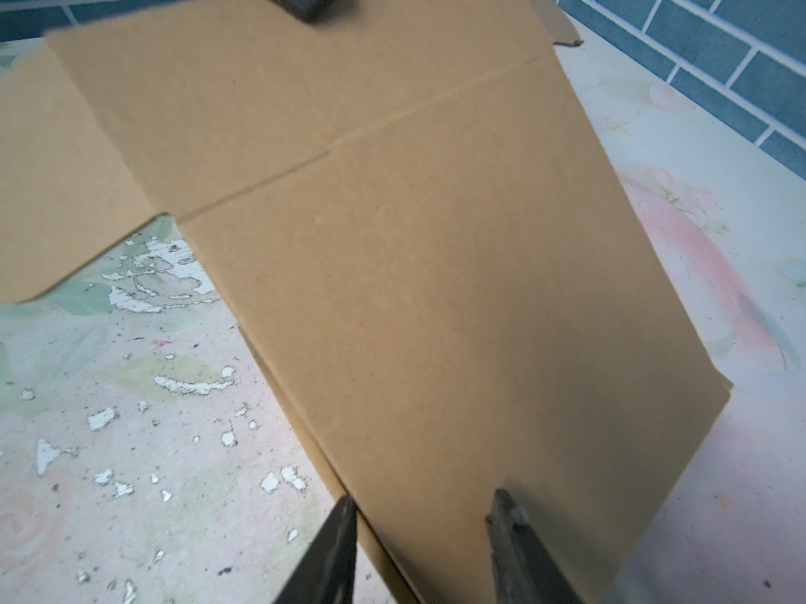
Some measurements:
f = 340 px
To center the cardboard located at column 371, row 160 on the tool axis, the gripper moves one centimetre left and eight centimetres up.
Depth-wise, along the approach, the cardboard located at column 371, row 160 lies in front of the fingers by five centimetres.
